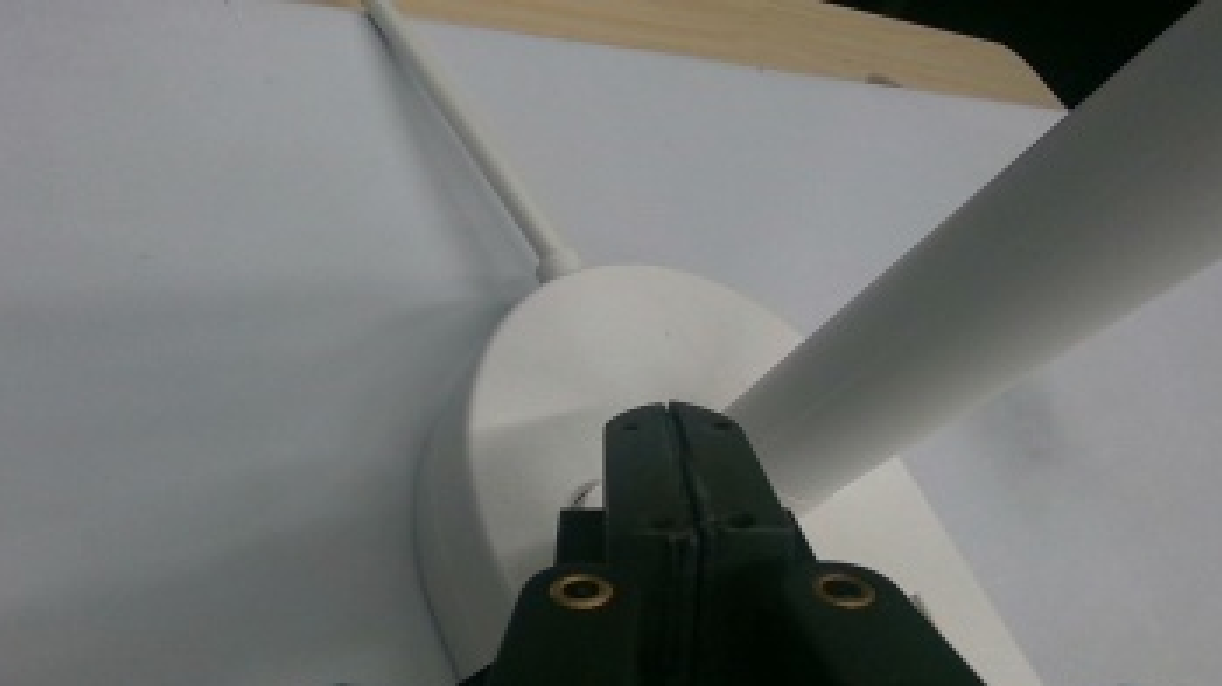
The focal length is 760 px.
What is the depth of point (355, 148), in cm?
17.8
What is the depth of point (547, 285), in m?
0.142
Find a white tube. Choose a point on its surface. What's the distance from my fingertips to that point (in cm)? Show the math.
Where the fingertips would meet: pixel (660, 470), depth ≈ 11.4 cm
White tube: pixel (1192, 159), depth ≈ 7.1 cm
Forward = object depth − fingertip depth = 7.1 − 11.4 = -4.3 cm
Right of the fingertips ≈ 4.6 cm
Down from the fingertips ≈ -3.2 cm
Total distance = √(forward² + right² + down²) = √((-4.3)² + 4.6² + (-3.2)²) = 7.1 cm
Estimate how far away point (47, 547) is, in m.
0.111
